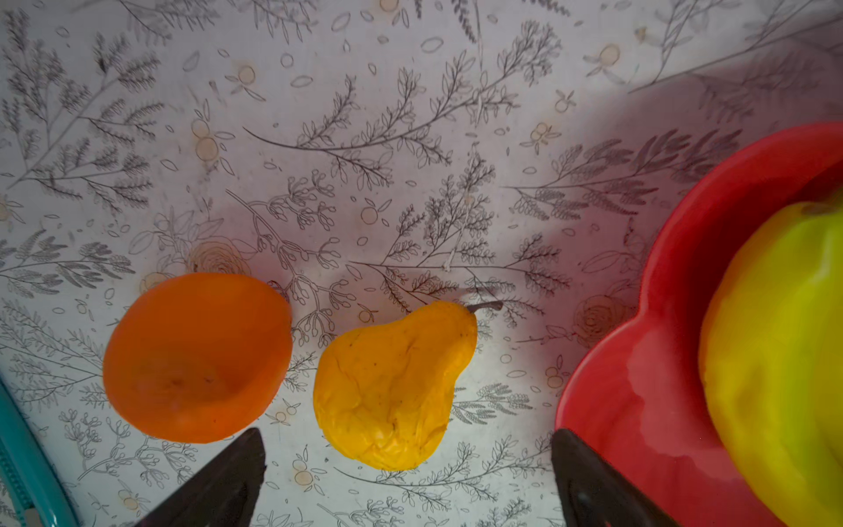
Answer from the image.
Looking at this image, is the pear placed to the right or the left of the orange at pixel (196, 355)?
right
Is advancing the gripper 1.2 centimetres enough to take its fingertips past the pear? Return a boolean.
false
